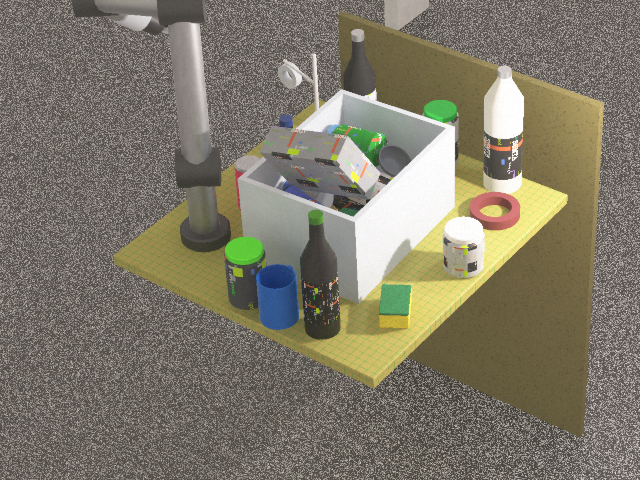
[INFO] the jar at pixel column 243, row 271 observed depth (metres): 3.68
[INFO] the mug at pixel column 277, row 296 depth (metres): 3.64
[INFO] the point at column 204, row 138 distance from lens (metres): 3.77
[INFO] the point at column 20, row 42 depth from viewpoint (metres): 6.31
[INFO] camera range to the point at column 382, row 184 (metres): 3.87
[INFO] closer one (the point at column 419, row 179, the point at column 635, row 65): point at column 419, row 179
